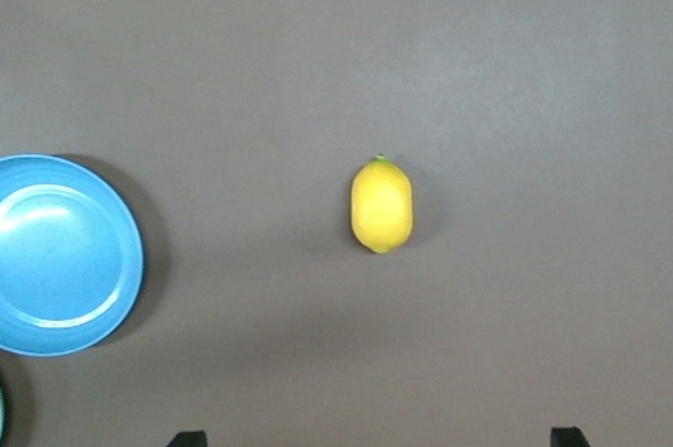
<question>Judging by the image, how wide do you think the lemon is?
[a] 0.264m
[b] 0.123m
[c] 0.057m</question>
<answer>c</answer>
<question>Let me know the depth of the lemon.
[a] 0.533m
[b] 0.244m</question>
<answer>a</answer>
<question>depth of the blue plate
[a] 0.272m
[b] 1.204m
[c] 2.531m
[d] 0.572m</question>
<answer>d</answer>
